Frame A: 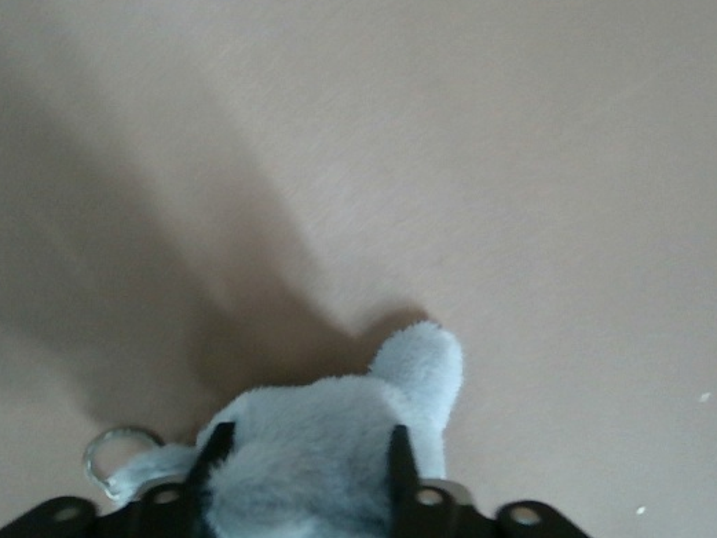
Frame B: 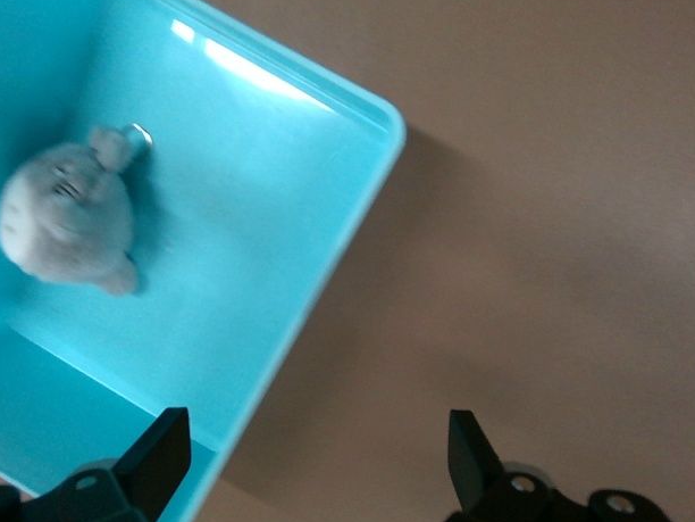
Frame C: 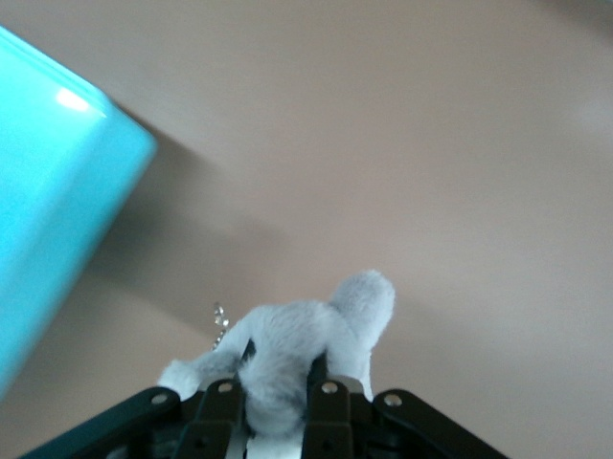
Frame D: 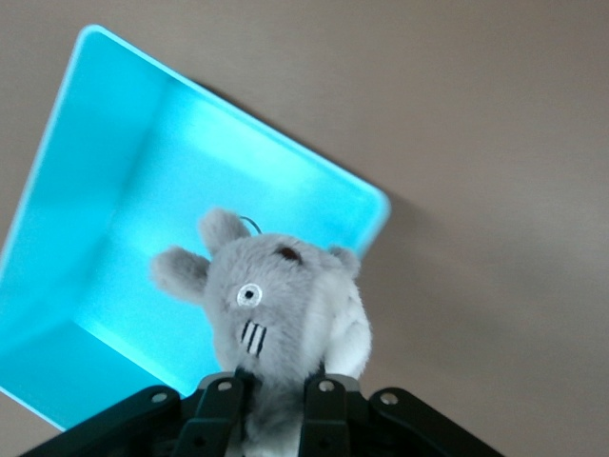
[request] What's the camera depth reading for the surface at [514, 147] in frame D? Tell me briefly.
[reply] Roughly 311 millimetres from the viewpoint.
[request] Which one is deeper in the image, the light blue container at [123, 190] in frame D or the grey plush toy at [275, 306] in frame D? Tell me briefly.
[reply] The more distant is the light blue container.
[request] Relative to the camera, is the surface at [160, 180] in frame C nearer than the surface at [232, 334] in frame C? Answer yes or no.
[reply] no
